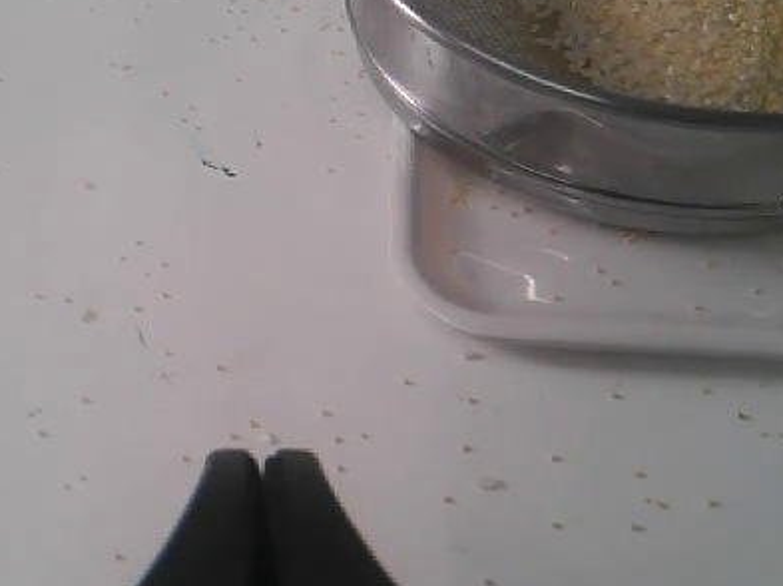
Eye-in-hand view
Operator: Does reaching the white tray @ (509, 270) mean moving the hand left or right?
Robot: Right.
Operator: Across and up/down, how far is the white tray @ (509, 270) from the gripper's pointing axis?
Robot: 2.9 inches right / 1.2 inches down.
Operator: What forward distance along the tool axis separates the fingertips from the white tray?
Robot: Around 6.4 inches.
